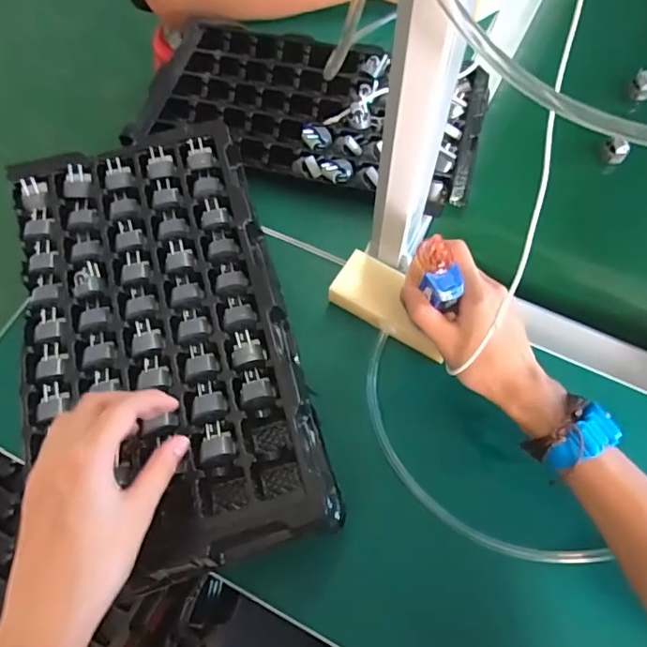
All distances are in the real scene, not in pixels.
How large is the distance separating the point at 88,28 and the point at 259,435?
1.879m

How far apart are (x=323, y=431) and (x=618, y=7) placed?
1.961 ft

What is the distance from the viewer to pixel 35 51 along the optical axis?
174.4cm

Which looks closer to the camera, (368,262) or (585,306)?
(368,262)

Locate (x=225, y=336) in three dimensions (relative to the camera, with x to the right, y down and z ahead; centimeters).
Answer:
(-7.6, 1.0, 40.5)

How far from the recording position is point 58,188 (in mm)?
461

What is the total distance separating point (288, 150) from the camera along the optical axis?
0.543 meters

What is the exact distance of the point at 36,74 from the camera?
5.711ft

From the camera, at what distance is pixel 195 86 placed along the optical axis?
23.12 inches

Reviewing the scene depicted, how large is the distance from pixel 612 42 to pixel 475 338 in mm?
474

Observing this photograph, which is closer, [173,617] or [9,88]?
[173,617]

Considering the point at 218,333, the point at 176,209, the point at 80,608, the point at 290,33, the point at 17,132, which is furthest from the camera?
the point at 17,132

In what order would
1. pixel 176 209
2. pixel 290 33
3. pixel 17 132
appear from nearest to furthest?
pixel 176 209, pixel 290 33, pixel 17 132

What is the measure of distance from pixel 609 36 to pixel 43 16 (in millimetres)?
1829

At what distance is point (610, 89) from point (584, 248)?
7.63 inches

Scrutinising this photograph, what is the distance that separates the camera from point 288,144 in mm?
544

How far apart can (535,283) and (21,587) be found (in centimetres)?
62.9

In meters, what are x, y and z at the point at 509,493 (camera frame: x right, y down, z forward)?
(0.147, 0.134, 0.412)

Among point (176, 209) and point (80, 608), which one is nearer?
point (80, 608)

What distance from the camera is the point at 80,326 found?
0.414 meters

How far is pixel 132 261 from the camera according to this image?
44.0 cm

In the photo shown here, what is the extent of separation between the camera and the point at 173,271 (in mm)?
434

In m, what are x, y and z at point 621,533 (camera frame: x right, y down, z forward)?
(0.202, 0.142, 0.356)
